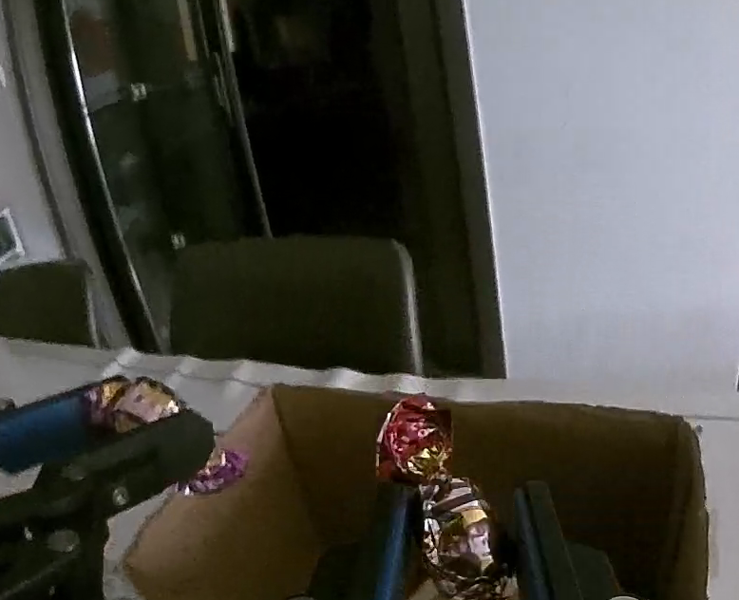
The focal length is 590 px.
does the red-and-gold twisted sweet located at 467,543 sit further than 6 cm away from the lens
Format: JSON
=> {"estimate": true}
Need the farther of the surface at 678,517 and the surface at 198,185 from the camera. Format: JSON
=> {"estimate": "surface at 198,185"}
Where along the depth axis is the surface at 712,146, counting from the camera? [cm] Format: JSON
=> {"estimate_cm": 100.1}
